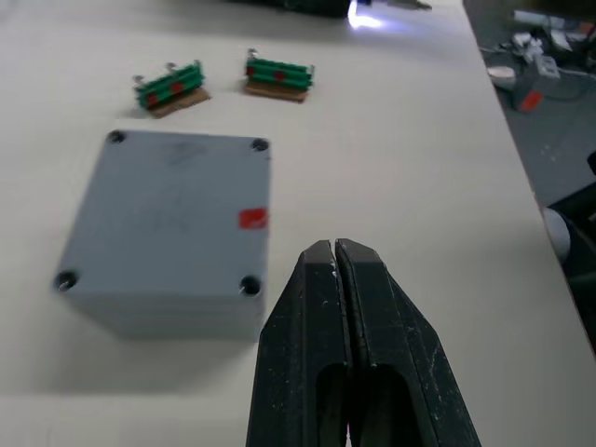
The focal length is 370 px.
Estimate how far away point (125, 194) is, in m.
0.14
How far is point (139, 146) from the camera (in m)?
0.15
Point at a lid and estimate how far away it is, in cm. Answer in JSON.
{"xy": [173, 210], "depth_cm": 13.9}
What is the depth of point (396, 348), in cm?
6.1
